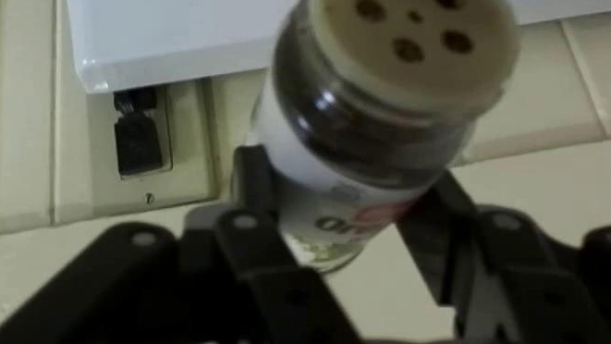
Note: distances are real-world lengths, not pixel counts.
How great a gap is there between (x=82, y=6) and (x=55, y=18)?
0.094 meters

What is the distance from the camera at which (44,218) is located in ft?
1.277

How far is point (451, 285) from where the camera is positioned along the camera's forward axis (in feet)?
0.465

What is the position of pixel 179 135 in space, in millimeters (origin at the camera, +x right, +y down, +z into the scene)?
(-77, -22, 406)

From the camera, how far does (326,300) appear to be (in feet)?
0.325

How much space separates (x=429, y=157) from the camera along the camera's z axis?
5.16 inches

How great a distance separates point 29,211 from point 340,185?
1.003ft

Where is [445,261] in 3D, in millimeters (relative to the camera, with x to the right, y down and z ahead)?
(27, 18, 143)

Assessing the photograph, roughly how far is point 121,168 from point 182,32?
8.8 centimetres

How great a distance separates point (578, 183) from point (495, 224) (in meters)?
0.269

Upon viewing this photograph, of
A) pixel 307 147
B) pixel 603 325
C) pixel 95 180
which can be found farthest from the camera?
pixel 95 180

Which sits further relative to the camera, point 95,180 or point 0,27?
point 0,27

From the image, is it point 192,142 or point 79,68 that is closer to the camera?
point 79,68

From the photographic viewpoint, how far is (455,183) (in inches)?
5.92

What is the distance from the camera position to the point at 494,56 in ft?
0.406

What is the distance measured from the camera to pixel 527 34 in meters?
0.433

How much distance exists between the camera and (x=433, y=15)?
4.90 inches

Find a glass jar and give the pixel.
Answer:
[380,99]
